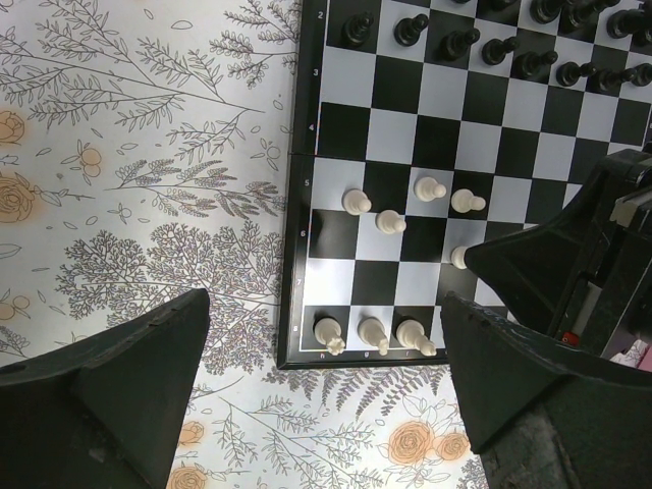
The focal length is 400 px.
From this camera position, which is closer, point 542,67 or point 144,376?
point 144,376

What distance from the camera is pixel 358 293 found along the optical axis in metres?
0.268

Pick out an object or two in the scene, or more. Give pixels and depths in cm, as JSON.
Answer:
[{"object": "flowered table", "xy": [153, 153], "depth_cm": 23.7}]

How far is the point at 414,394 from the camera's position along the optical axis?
0.315m

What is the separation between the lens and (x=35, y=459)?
6.4 cm

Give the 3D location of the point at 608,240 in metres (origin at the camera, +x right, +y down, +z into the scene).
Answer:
(0.112, -0.003, 0.156)

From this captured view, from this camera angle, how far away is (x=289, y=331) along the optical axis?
0.261 metres

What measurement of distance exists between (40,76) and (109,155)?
5.2 centimetres

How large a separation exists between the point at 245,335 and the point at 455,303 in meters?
0.177

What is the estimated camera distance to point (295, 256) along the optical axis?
0.253 metres

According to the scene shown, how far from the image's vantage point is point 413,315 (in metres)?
0.281

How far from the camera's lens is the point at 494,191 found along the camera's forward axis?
0.277 metres

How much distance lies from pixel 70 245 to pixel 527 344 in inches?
9.79

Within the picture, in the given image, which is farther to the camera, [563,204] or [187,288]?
[563,204]

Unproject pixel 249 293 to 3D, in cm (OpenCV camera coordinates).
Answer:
(-5.3, 3.1, 26.8)

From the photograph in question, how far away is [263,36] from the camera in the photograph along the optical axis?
239 millimetres

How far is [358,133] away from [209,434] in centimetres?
23.1

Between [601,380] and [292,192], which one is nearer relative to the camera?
[601,380]
